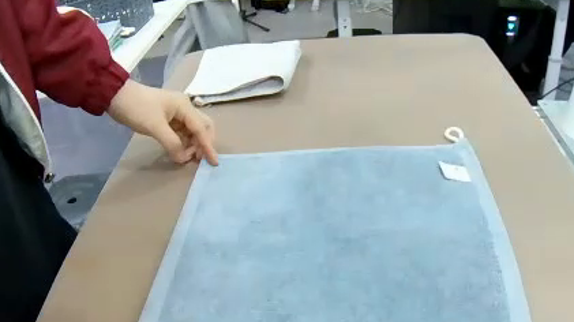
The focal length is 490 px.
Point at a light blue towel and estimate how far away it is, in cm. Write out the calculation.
Location: (316, 259)
Edge pixels: (157, 274), (515, 260)
Apparent size = √((515 - 157)² + (274 - 260)²) = 358 px
True size ≈ 35.2 cm
Distance from the camera = focal length · true size / apparent size = 490 · 35.2 / 358 = 48.2 cm
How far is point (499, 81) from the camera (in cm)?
74.1
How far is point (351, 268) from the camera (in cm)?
46.3
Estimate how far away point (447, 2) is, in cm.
172.1
